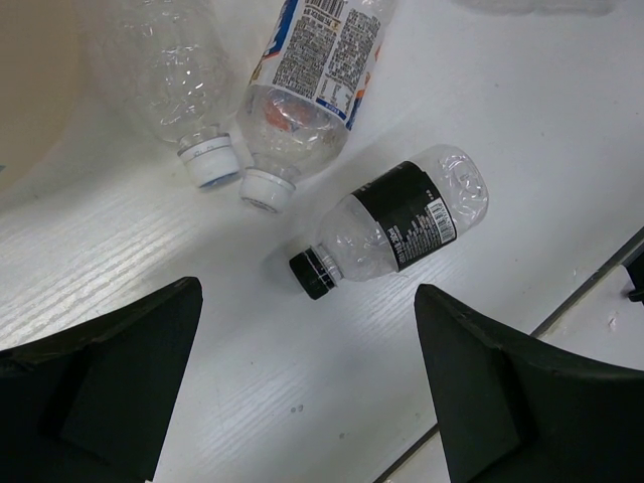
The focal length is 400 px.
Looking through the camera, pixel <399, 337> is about 30.1 cm away.
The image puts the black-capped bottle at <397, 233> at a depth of 23.8 cm.
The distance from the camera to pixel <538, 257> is 34.5 cm.
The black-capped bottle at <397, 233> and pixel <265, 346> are 11.8 cm apart.
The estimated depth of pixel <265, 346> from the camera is 26.9 cm.
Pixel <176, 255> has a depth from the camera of 25.3 cm.
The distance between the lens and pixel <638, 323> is 37.4 cm.
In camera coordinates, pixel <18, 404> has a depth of 6.2 cm.
